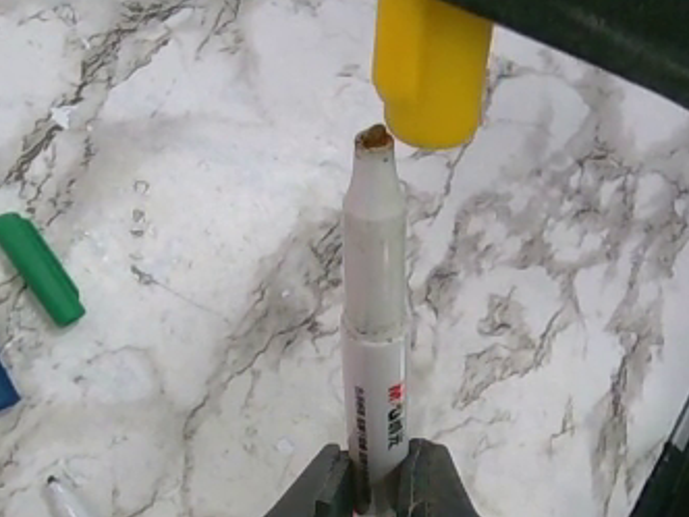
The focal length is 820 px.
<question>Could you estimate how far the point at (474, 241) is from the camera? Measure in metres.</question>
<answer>0.401m</answer>
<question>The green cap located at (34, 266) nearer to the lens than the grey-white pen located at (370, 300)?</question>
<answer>no</answer>
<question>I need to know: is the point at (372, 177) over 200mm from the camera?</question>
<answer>no</answer>
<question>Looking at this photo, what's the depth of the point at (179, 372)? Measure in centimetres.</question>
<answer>30.7cm</answer>
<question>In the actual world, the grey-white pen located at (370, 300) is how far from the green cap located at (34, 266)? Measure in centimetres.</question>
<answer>20.4cm</answer>
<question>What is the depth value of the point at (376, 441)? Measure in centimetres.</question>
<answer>12.9cm</answer>
